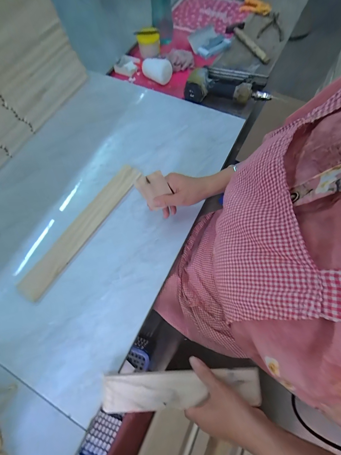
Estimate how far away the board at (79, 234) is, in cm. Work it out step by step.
Edges: (136, 169), (24, 297)
True size ≈ 40.4 cm
Apparent size = sqrt((136 - 24)^2 + (297 - 169)^2) = 170 px
Focal length ≈ 200 px
Distance from the camera = focal length * true size / apparent size = 200 * 40.4 / 170 = 47.5 cm
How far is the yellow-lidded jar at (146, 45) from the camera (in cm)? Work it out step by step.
Edges: (145, 27), (153, 57)
True size ≈ 11.4 cm
Apparent size = sqrt((153 - 145)^2 + (57 - 27)^2) = 31 px
Distance from the camera = focal length * true size / apparent size = 200 * 11.4 / 31 = 73.5 cm
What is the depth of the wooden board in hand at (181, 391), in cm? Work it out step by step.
Edges: (102, 394), (260, 386)
True size ≈ 27.8 cm
Apparent size = sqrt((260 - 102)^2 + (394 - 386)^2) = 158 px
Distance from the camera = focal length * true size / apparent size = 200 * 27.8 / 158 = 35.2 cm
